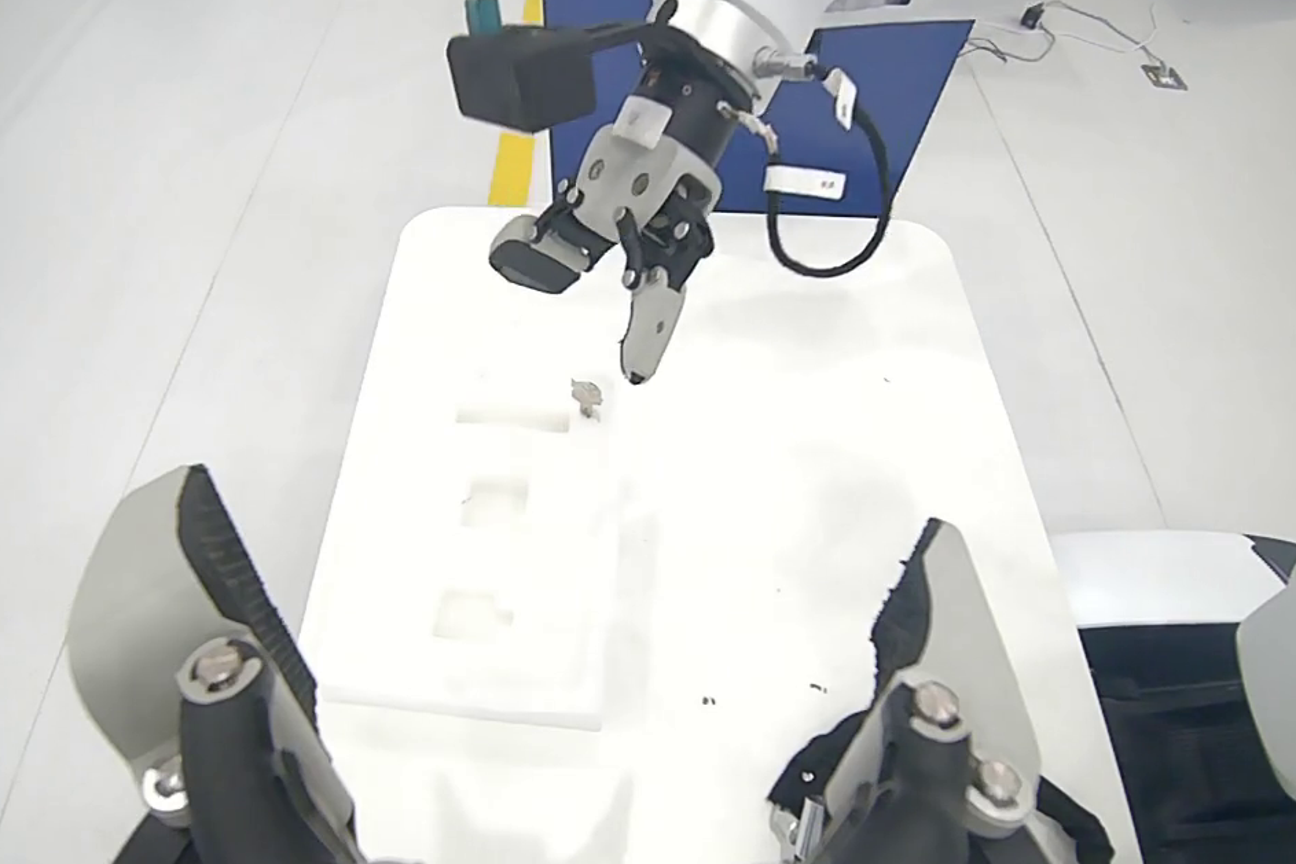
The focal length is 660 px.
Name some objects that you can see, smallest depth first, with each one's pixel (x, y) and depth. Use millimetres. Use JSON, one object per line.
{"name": "small metal part", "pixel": [999, 800], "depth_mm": 77}
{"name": "small metal part", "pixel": [162, 789], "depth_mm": 82}
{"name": "small metal part", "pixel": [217, 665], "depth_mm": 83}
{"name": "small metal part", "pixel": [935, 703], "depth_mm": 83}

